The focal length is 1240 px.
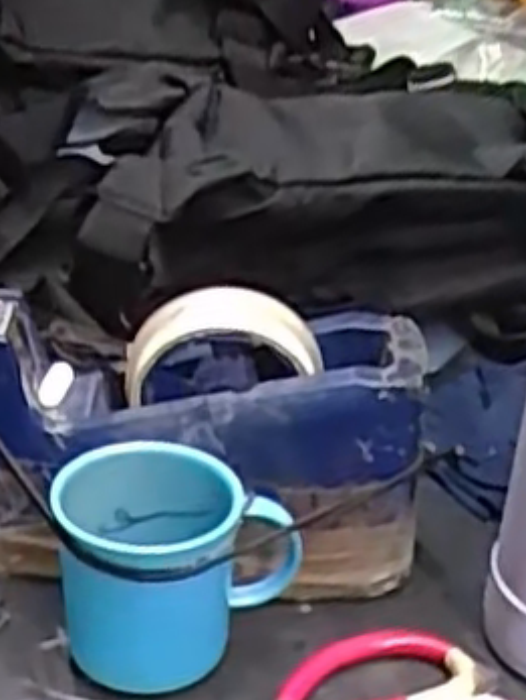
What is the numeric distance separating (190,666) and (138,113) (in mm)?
391

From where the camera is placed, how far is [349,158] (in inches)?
26.33

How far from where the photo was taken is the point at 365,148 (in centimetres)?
68.6

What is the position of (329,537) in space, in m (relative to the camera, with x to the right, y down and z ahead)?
(0.029, 0.081, 0.536)

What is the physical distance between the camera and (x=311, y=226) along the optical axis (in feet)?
2.16

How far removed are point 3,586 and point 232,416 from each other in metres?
0.14

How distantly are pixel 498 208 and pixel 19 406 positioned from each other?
313 mm

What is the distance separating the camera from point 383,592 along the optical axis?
1.840 ft

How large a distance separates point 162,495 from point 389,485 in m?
0.10

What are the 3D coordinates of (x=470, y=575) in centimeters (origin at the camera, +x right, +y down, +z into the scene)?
(9.7, 10.6, 57.8)

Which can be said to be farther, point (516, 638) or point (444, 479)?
point (444, 479)

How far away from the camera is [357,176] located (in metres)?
0.66

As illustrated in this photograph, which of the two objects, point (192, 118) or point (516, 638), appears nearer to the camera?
point (516, 638)

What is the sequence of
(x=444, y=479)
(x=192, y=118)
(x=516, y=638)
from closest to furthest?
(x=516, y=638)
(x=444, y=479)
(x=192, y=118)

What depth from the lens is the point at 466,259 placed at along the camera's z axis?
72.4 centimetres

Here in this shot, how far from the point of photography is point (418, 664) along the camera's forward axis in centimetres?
51.7

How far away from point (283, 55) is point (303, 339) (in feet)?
1.62

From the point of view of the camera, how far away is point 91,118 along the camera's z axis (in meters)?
0.79

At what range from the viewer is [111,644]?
1.699 ft

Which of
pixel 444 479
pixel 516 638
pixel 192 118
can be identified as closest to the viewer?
pixel 516 638

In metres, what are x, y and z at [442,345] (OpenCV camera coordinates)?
(0.104, -0.002, 0.731)

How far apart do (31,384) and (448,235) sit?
0.27 meters
